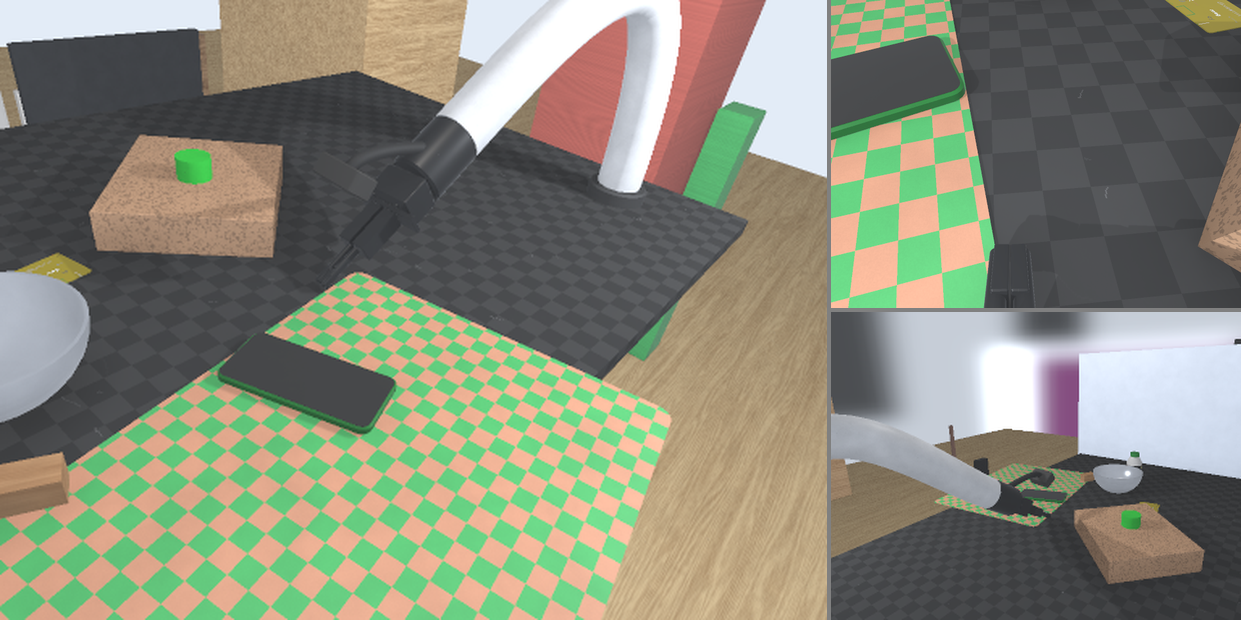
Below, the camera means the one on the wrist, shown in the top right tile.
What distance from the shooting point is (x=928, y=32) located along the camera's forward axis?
0.636 ft

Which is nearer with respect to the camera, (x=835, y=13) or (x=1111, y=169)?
(x=1111, y=169)

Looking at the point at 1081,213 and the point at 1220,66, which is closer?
the point at 1081,213

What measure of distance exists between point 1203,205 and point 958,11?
0.24 m

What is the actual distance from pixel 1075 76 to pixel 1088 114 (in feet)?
0.12

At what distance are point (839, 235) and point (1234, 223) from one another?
16.4cm

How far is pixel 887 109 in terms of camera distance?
0.442ft

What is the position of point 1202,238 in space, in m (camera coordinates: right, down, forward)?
(0.073, 0.037, 0.112)

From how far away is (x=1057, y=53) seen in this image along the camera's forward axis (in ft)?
0.61

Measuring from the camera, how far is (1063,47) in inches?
7.56

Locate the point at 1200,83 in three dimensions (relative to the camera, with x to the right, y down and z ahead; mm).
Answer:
(113, -48, 174)

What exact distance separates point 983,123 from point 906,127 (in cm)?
4.5

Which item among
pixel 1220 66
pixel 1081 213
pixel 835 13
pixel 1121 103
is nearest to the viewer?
pixel 1081 213

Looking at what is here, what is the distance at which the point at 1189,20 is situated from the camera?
0.723ft

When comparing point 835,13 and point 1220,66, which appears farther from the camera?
point 835,13

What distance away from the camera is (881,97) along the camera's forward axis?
0.460ft

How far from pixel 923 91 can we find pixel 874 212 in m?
0.07

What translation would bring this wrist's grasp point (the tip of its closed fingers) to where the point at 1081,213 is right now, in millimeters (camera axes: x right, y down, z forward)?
(32, -13, 21)

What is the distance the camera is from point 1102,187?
0.13 metres

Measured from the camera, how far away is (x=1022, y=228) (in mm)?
112

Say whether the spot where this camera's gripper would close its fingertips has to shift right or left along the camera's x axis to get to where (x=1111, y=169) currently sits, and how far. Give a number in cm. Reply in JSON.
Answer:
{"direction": "right", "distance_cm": 5.0}

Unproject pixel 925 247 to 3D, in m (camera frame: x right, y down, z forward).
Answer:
(-0.048, 0.041, 0.103)

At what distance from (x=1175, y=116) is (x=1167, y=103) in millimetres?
11

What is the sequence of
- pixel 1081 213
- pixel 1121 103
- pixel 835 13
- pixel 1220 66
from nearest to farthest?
1. pixel 1081 213
2. pixel 1121 103
3. pixel 1220 66
4. pixel 835 13

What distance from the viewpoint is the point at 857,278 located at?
9.5 cm

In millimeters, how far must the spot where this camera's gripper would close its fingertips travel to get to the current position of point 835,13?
263
